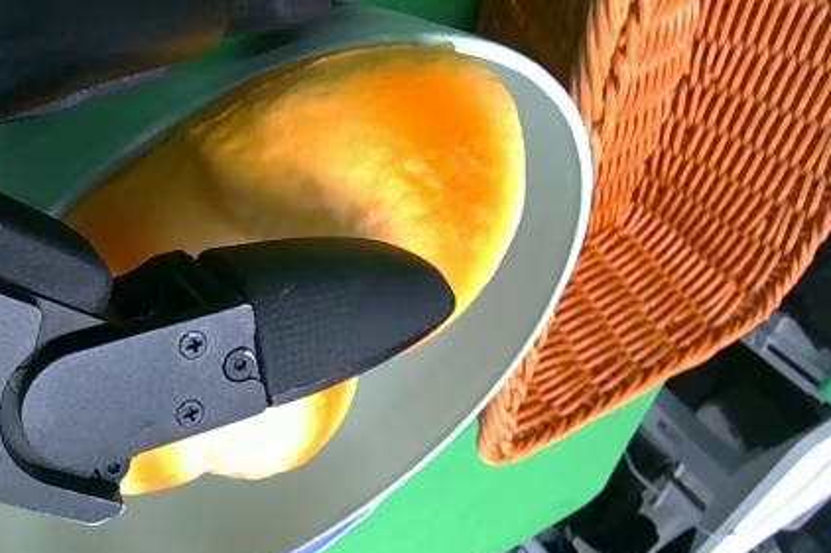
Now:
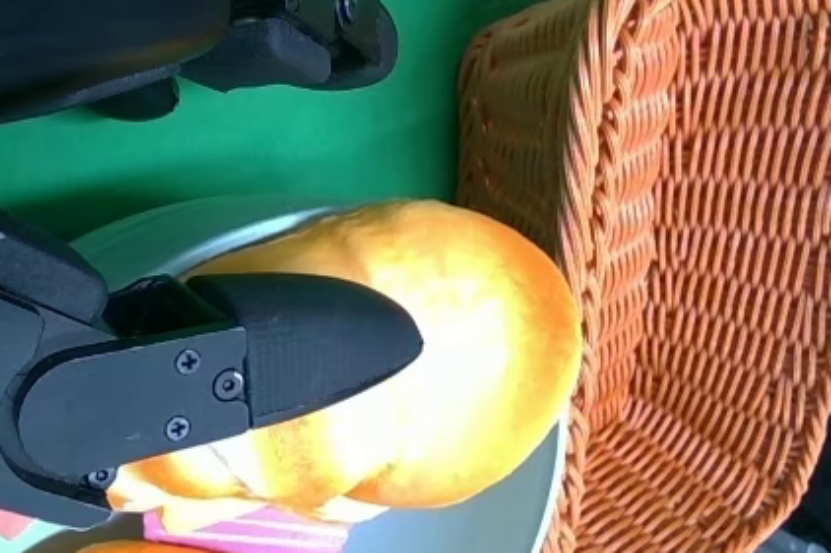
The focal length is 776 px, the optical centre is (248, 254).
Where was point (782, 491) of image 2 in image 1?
[754, 304]
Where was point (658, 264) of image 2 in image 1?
[689, 79]
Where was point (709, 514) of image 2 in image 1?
[680, 320]
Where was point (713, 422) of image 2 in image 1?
[707, 236]
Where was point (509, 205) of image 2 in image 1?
[530, 35]
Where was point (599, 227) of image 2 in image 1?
[614, 87]
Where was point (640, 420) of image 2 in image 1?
[637, 227]
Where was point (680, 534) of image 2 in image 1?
[647, 336]
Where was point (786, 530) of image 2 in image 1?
hidden
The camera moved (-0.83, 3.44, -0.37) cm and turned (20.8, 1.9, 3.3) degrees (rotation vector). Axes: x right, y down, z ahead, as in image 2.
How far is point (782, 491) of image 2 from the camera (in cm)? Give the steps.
Match in image 1: (754, 304)
Lens distortion: too large to triangulate
Depth ≈ 36.8 cm
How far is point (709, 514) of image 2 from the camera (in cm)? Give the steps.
Match in image 1: (680, 320)
Lens distortion: too large to triangulate
Depth ≈ 37.1 cm
